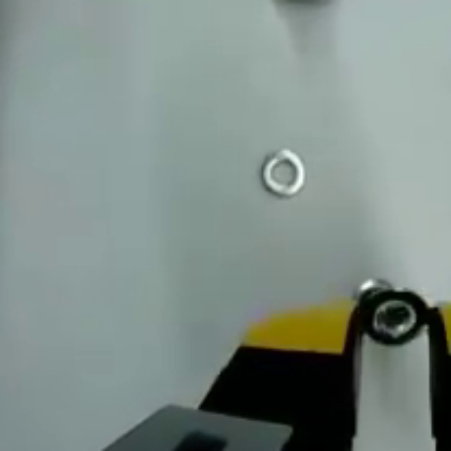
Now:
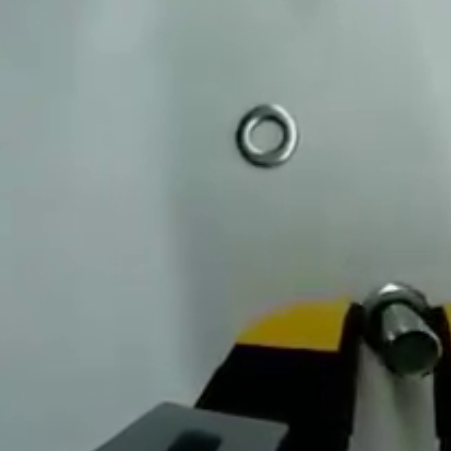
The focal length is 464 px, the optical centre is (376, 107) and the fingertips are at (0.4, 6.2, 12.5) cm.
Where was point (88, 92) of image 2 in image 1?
[130, 129]
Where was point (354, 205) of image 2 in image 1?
[347, 229]
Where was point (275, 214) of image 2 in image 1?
[286, 235]
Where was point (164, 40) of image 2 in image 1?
[197, 92]
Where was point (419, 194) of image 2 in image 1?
[409, 221]
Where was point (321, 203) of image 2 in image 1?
[325, 227]
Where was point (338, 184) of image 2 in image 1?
[340, 213]
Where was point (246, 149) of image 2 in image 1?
[267, 183]
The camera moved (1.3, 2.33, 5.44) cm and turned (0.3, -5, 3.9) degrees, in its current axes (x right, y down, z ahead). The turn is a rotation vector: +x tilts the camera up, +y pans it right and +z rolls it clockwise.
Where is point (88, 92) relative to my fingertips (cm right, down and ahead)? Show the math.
Same point in image 1: (130, 129)
Lens distortion: too large to triangulate
Depth: about 14.5 cm
Right of the camera: about -10.4 cm
Down from the camera: about -0.5 cm
From the fingertips = (right, down, depth) - fingertips = (-10.4, -0.5, 14.5) - (0.4, 6.2, 12.5) = (-10.8, -6.7, 2.0) cm
Between the fingers? no
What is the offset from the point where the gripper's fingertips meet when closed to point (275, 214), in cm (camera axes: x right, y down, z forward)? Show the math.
Same point in image 1: (286, 235)
Lens distortion: small
Without the rotation = (286, 235) rotated by (-0.3, 5, -3.9) degrees = (336, 240)
Parallax in x = 336 - 275 = 61 px
Pixels from centre = 336 - 376 = -40 px
Depth = (focal length * move right - pixels from centre * move ahead) / parallax = (464 * 1.3 - (-40) * 5.44) / 61 = (603.2 - (-217.6)) / 61 = 820.8 / 61 = 13.5 cm
Right of the camera = (x - centre x) * depth / focal length = (275 - 376) * 13.5 / 464 = -2.9 cm
Down from the camera = (y - centre y) * depth / focal length = (214 - 107) * 13.5 / 464 = 3.1 cm
From the fingertips = (right, down, depth) - fingertips = (-2.9, 3.1, 13.5) - (0.4, 6.2, 12.5) = (-3.3, -3.1, 1.0) cm
Between the fingers? no
